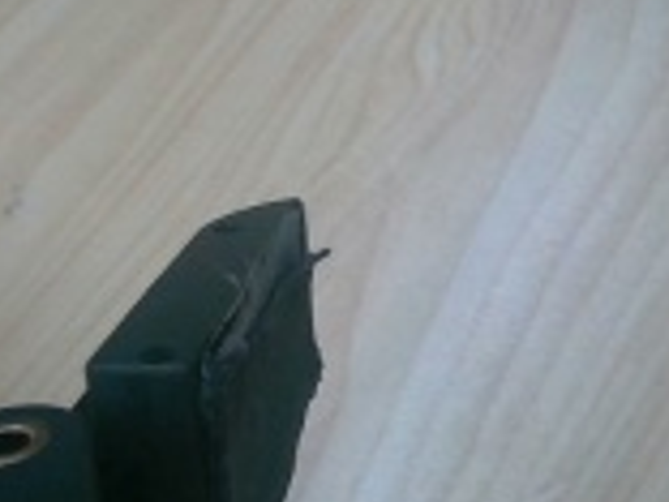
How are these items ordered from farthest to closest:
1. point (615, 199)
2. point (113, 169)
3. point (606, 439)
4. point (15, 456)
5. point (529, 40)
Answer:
point (113, 169)
point (529, 40)
point (615, 199)
point (606, 439)
point (15, 456)

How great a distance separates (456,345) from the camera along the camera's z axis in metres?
0.201

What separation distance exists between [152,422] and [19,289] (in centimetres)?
18.8

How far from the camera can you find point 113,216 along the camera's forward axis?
0.255 m

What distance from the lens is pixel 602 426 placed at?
180 millimetres

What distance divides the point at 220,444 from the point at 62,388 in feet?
0.541

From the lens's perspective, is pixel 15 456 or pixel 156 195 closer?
pixel 15 456

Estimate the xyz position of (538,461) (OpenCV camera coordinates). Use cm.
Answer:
(4.1, 4.2, 18.2)

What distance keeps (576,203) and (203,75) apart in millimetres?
116

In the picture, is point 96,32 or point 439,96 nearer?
point 439,96

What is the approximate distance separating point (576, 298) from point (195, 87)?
5.02 inches

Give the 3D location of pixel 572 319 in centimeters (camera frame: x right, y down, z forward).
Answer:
(5.1, 1.5, 19.3)

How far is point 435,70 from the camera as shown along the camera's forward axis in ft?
0.789

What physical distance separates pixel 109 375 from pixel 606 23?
18.6 cm

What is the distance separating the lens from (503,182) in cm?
21.6

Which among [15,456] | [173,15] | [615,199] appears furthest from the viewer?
[173,15]

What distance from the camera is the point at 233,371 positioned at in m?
0.082

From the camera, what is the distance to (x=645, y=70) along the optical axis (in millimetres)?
217

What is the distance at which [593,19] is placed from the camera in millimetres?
230

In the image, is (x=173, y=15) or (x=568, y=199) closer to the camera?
(x=568, y=199)

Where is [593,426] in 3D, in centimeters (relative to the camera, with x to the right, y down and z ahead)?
(5.2, 3.5, 18.1)

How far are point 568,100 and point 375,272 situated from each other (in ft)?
0.205

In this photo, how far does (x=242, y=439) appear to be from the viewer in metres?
0.083
